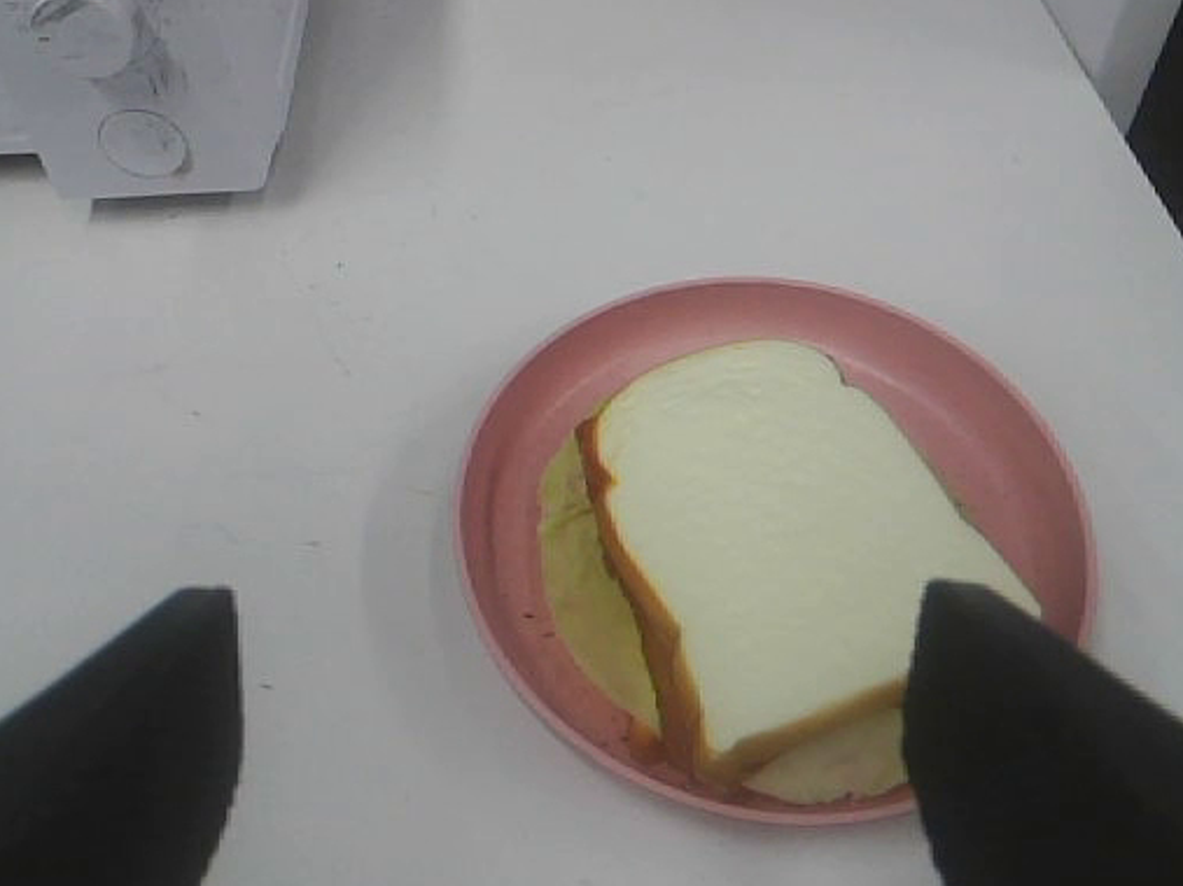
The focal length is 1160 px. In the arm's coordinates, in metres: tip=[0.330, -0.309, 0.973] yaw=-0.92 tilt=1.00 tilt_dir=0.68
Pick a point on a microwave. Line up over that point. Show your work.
Microwave: pixel (89, 12)
Where the gripper would land: below the picture
Error right in the picture ≈ -0.179 m
Error up in the picture ≈ 0.318 m
Picture right, in the arm's axes = (cos(yaw), sin(yaw)) = (cos(-0.92), sin(-0.92)) = (0.606, -0.796)
Picture up, in the arm's axes = (-sin(yaw), cos(yaw)) = (0.796, 0.606)
Move = error right × picture right + error up × picture up = -0.179 × (0.606, -0.796) + 0.318 × (0.796, 0.606) = (0.145, 0.335) m
Goal = tip + move = (0.330, -0.309) + (0.145, 0.335) = (0.475, 0.026) m
Length of the move = √(0.145² + 0.335²) = 0.365 m
Already lined up (within 0.02 m)? 0.365 ≥ 0.02, so no
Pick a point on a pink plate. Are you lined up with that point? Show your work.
Pink plate: pixel (960, 411)
Where the gripper would land: below the picture
Error right in the picture ≈ 0.139 m
Error up in the picture ≈ 0.193 m
Picture right, in the arm's axes = (cos(yaw), sin(yaw)) = (cos(-0.92), sin(-0.92)) = (0.606, -0.796)
Picture up, in the arm's axes = (-sin(yaw), cos(yaw)) = (0.796, 0.606)
Move = error right × picture right + error up × picture up = 0.139 × (0.606, -0.796) + 0.193 × (0.796, 0.606) = (0.238, 0.006) m
Goal = tip + move = (0.330, -0.309) + (0.238, 0.006) = (0.568, -0.303) m
Length of the move = √(0.238² + 0.006²) = 0.238 m
Lined up (within 0.02 m)? 0.238 ≥ 0.02, so no
